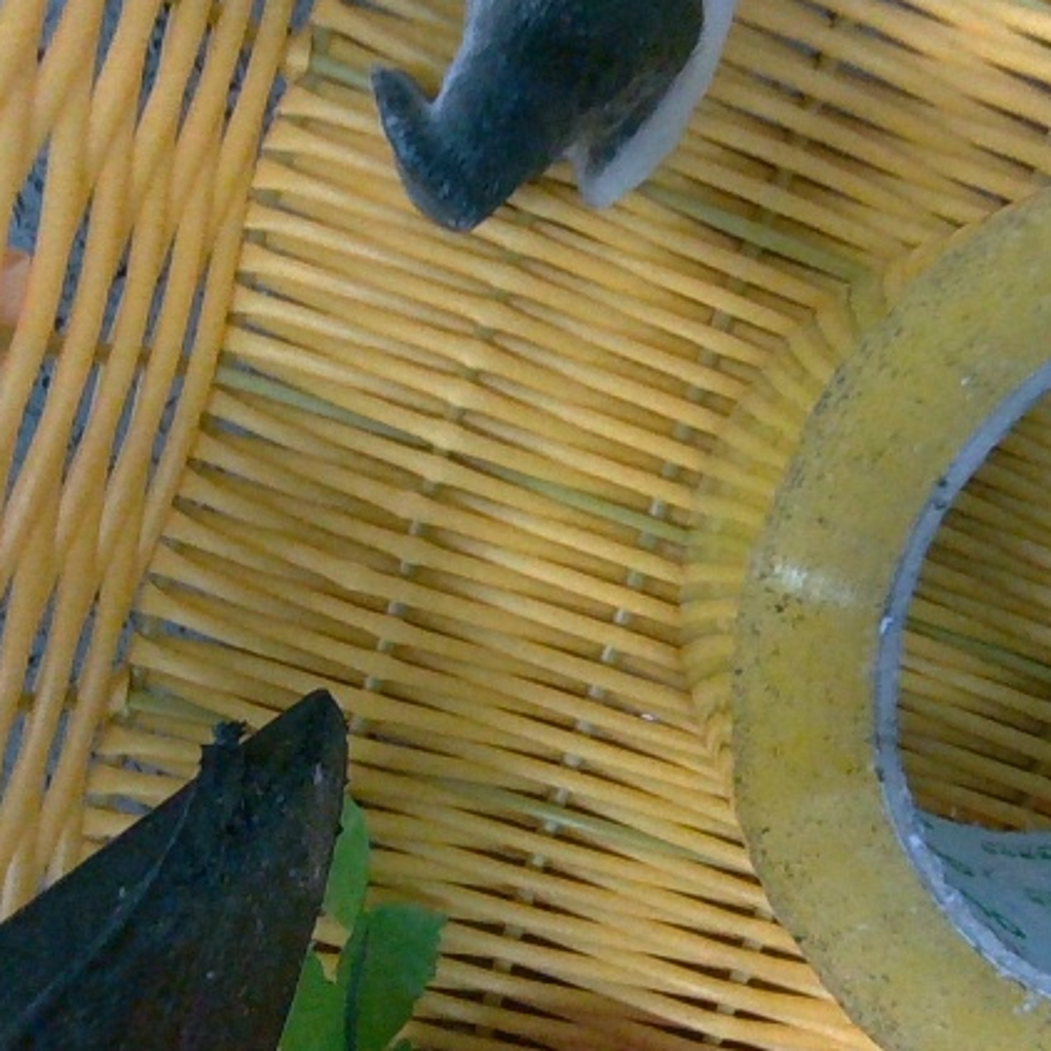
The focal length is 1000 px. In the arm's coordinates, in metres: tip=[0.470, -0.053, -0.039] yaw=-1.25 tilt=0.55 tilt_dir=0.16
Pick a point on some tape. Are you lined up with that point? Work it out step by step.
Tape: pixel (862, 686)
Going straight down, the gripper lands at: (761, 730)
Offset right in the image ≈ 0.009 m
Offset up in the image ≈ 0.005 m
Image right, in the arm's axes = (cos(yaw), sin(yaw)) = (cos(-1.25), sin(-1.25)) = (0.315, -0.949)
Image up, in the arm's axes = (-sin(yaw), cos(yaw)) = (0.949, 0.315)
Move = offset right × image right + offset up × image up = 0.009 × (0.315, -0.949) + 0.005 × (0.949, 0.315) = (0.008, -0.007) m
Goal = tip + move = (0.470, -0.053) + (0.008, -0.007) = (0.478, -0.060) m
Length of the move = √(0.008² + (-0.007)²) = 0.011 m
Lined up (within 0.02 m)? 0.011 < 0.02, so yes
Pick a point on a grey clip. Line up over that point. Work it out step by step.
Grey clip: pixel (554, 51)
Going straight down, the gripper lands at: (761, 730)
Offset right in the image ≈ -0.023 m
Offset up in the image ≈ 0.067 m
Image right, in the arm's axes = (cos(yaw), sin(yaw)) = (cos(-1.25), sin(-1.25)) = (0.315, -0.949)
Image up, in the arm's axes = (-sin(yaw), cos(yaw)) = (0.949, 0.315)
Move = offset right × image right + offset up × image up = -0.023 × (0.315, -0.949) + 0.067 × (0.949, 0.315) = (0.056, 0.043) m
Goal = tip + move = (0.470, -0.053) + (0.056, 0.043) = (0.526, -0.010) m
Length of the move = √(0.056² + 0.043²) = 0.071 m
Lined up to begin with (within 0.02 m)? 0.071 ≥ 0.02, so no
